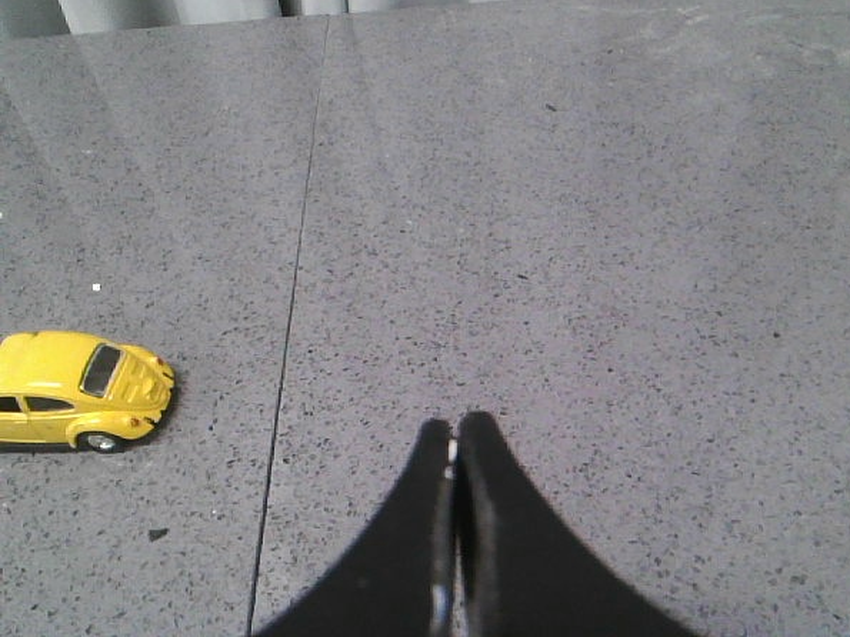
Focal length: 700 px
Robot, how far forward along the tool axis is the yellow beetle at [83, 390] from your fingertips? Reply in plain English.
In the pointing direction, the distance still to close between the jaws and the yellow beetle at [83, 390] is 16.2 cm.
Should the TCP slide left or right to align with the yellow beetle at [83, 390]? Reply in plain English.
To center on the yellow beetle at [83, 390], the arm must translate left.
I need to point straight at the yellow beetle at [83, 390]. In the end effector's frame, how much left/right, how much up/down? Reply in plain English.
To center the yellow beetle at [83, 390] on the tool axis, the gripper moves 15.8 cm to the left and 7.7 cm down.
